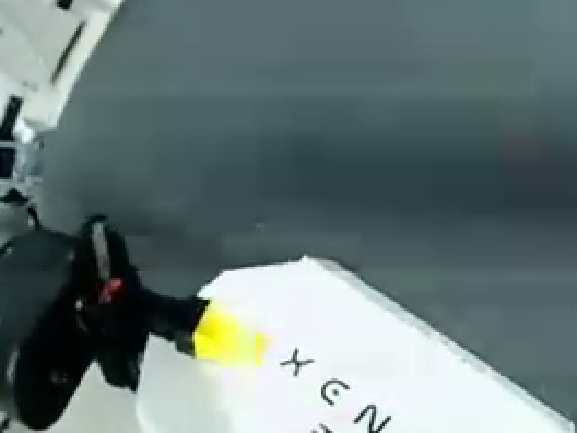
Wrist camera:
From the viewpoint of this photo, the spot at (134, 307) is 26.6 cm away.
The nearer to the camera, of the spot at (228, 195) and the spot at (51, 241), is the spot at (51, 241).
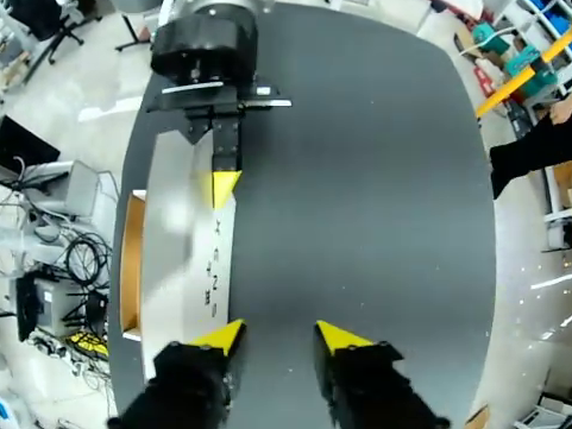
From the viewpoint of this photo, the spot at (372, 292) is 33.0 cm away.
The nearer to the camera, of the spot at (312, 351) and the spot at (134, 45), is the spot at (312, 351).
